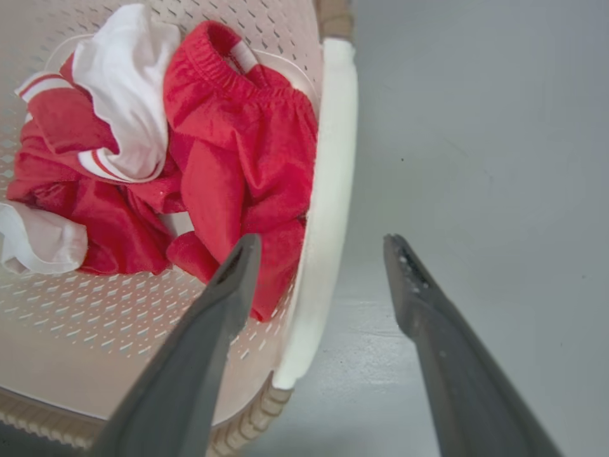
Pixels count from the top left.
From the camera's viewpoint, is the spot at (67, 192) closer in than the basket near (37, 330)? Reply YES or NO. NO
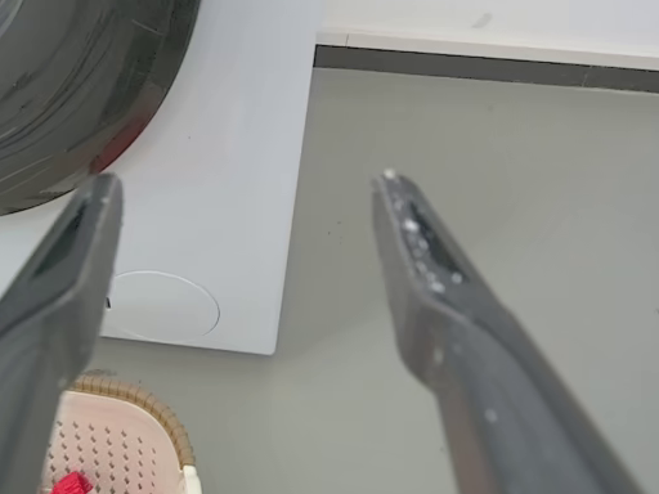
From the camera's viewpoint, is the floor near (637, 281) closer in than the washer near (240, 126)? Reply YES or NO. NO
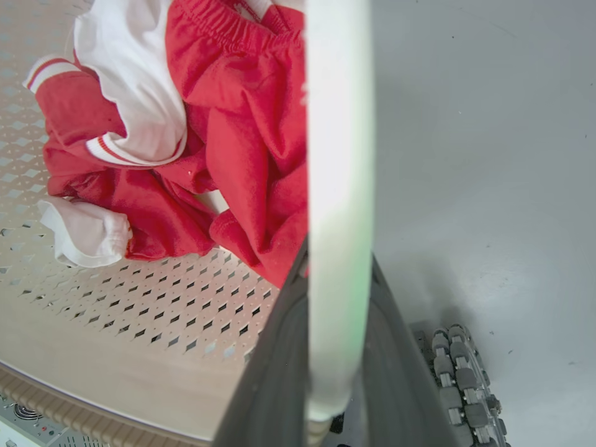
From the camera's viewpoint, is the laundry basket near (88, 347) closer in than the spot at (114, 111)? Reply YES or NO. YES
